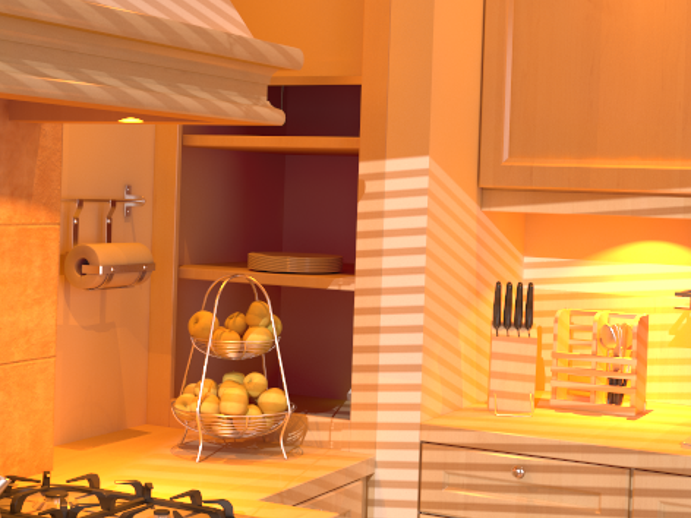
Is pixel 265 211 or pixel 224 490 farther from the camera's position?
pixel 265 211

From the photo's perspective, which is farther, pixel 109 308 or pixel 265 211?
pixel 265 211

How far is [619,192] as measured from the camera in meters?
2.81

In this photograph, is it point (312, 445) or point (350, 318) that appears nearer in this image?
point (312, 445)

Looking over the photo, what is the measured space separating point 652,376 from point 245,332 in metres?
1.01

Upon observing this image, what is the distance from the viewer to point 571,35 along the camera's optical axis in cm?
283

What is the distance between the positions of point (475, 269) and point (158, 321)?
29.2 inches

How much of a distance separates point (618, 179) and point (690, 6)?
1.29 feet

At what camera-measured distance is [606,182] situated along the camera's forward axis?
2793mm

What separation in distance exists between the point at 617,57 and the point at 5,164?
1302mm

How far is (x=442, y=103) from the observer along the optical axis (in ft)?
9.00

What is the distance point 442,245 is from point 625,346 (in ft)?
1.64

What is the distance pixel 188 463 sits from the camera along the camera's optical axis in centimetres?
264

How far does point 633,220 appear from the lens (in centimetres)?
311

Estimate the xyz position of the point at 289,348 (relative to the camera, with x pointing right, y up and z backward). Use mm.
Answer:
(-154, -245, -3564)

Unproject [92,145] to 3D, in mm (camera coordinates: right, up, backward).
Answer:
(-548, 247, -2826)

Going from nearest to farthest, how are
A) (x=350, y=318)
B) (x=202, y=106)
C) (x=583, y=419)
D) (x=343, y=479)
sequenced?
(x=202, y=106) < (x=343, y=479) < (x=583, y=419) < (x=350, y=318)

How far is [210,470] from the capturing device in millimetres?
2582

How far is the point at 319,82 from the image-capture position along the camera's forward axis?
2.88m

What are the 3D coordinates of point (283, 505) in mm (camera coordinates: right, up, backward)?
(-110, -435, -2316)

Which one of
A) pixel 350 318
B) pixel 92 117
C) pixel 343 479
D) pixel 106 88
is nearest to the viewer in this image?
pixel 106 88

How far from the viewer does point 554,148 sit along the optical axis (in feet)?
9.37

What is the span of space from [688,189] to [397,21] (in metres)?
0.71
